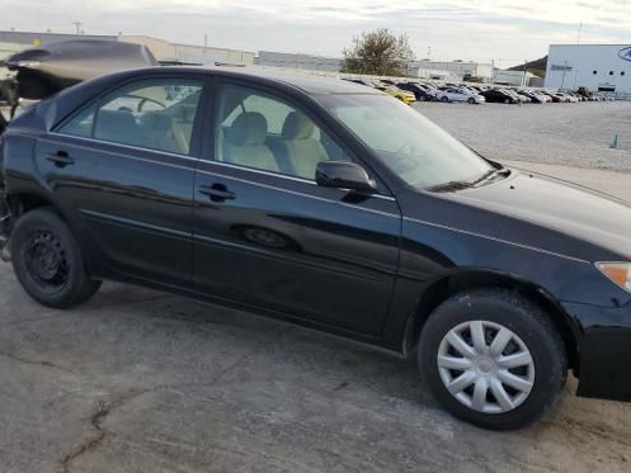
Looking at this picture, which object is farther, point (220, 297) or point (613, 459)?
point (220, 297)

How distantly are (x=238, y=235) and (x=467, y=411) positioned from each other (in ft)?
5.02

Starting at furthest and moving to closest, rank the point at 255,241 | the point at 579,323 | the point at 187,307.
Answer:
the point at 187,307 → the point at 255,241 → the point at 579,323

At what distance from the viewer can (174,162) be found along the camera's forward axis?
3968 millimetres

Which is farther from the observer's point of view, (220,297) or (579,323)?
(220,297)

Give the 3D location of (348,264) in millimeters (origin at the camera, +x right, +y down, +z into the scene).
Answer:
(169, 143, 3463)

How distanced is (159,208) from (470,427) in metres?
2.13

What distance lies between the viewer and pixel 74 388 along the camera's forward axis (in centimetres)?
358

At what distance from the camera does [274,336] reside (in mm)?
4368

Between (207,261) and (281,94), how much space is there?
3.40ft

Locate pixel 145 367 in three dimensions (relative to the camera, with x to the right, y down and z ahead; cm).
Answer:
(-96, 74, 387)

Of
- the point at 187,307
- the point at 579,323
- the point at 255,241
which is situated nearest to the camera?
the point at 579,323

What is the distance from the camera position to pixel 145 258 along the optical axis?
4.17m

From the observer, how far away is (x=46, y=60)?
5.27m

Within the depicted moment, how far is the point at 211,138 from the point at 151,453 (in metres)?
1.77

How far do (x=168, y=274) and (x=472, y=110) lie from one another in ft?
134

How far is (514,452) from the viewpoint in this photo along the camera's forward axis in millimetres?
3096

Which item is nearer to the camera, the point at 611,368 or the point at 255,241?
the point at 611,368

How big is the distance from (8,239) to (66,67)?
4.73 feet

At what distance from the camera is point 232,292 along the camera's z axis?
3895 millimetres

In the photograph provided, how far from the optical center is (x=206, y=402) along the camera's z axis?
346cm

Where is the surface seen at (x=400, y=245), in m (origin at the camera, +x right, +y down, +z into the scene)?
(0.42, 0.04, 3.33)

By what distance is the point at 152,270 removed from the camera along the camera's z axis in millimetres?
4171
